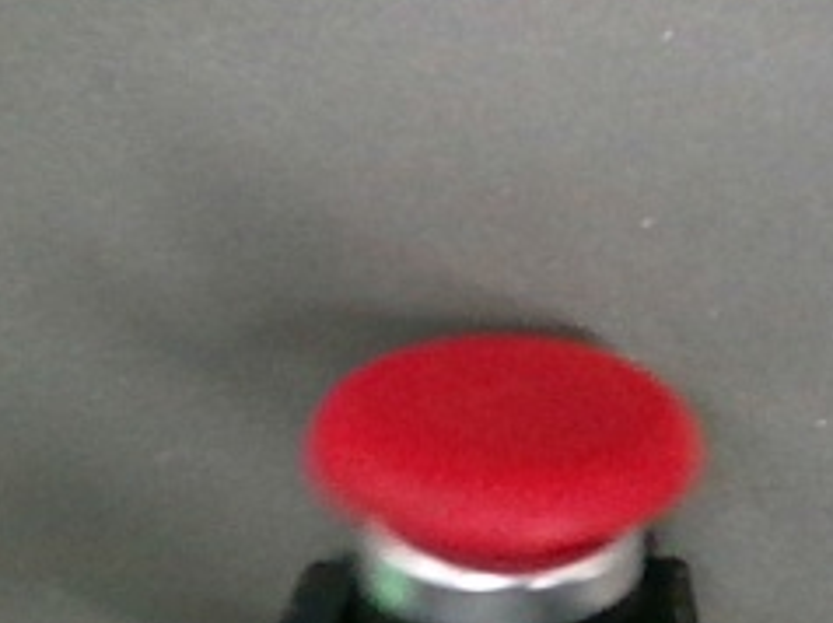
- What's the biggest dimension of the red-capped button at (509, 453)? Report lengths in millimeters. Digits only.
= 39
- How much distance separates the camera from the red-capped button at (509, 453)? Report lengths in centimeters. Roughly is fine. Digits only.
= 13
